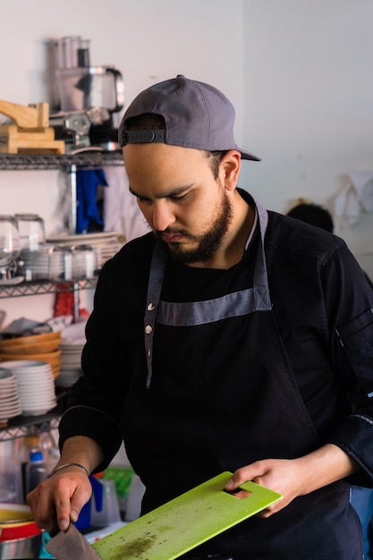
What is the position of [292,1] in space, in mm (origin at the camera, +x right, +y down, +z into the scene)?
(525, -1375, 4188)

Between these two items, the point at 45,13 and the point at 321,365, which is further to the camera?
the point at 45,13

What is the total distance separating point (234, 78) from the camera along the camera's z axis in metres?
4.40

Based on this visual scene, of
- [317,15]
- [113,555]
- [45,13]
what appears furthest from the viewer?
[317,15]

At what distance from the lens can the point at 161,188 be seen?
1.38 m

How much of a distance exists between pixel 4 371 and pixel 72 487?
1.59 metres

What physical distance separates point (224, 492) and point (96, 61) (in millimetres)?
2686

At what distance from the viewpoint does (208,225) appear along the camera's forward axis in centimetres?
145

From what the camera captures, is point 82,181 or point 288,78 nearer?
point 82,181

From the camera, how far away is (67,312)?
358 centimetres

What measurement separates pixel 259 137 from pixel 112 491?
1978 millimetres

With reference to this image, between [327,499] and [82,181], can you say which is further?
[82,181]

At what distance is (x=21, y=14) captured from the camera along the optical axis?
3328 mm

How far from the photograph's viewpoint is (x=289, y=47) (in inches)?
166

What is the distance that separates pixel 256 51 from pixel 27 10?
143 cm

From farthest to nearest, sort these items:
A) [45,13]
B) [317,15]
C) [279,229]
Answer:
[317,15], [45,13], [279,229]

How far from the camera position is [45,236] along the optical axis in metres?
3.29

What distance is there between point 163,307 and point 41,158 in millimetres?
1722

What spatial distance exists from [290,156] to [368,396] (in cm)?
299

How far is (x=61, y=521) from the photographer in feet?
4.48

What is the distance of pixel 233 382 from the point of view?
144 centimetres

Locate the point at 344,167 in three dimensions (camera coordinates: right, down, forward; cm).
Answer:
(76, -54, 407)

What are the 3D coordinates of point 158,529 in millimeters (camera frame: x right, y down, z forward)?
(-42, 376, 1281)
